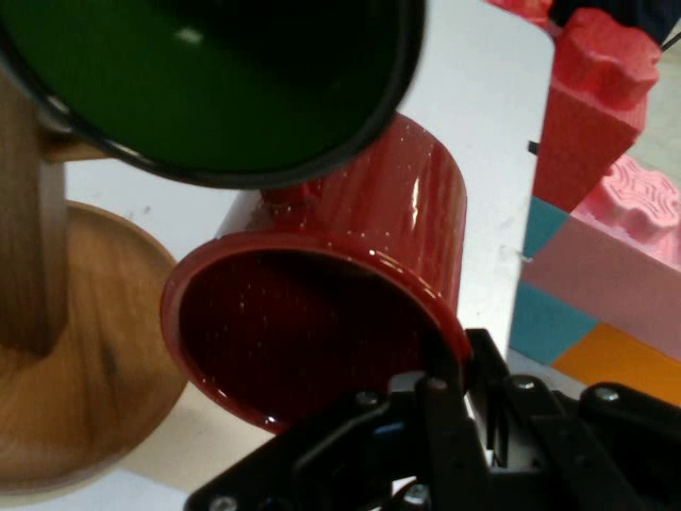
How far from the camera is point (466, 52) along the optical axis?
576 mm

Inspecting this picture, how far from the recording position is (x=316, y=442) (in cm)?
12.2

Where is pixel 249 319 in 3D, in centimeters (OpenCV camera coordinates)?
(-3.2, 2.3, 22.4)

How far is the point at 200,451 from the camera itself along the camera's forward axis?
0.996ft

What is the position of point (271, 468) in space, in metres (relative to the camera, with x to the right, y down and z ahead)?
(-0.012, 0.038, 0.114)

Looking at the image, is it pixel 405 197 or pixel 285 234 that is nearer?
pixel 285 234

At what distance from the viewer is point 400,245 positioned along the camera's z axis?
16.2cm

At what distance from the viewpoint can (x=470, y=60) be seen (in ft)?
1.873

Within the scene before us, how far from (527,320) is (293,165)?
3.172 feet

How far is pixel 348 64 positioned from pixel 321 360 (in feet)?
0.351

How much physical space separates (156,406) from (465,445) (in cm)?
22.7

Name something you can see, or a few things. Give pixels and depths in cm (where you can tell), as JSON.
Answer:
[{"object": "wooden mug tree", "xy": [85, 374], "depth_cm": 30.7}, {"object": "dark green mug", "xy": [213, 75]}, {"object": "red speckled mug", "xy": [362, 244], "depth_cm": 15.5}]

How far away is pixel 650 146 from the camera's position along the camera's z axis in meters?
1.580

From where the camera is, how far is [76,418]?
29.3cm

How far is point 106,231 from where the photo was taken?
1.163 ft

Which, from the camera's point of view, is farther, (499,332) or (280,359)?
(499,332)

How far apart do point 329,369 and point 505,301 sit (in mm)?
217

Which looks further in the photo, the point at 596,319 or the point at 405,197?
the point at 596,319
